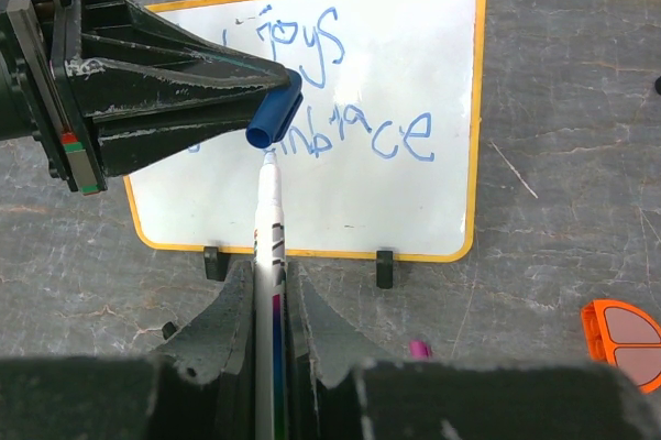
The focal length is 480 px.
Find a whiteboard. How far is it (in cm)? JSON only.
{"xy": [407, 72], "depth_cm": 32.2}
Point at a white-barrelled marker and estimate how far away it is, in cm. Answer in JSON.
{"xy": [267, 220], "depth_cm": 15.7}
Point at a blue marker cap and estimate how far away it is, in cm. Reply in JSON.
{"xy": [274, 118], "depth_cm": 18.2}
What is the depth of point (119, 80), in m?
0.168
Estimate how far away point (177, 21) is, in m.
0.361
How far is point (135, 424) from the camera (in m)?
0.031
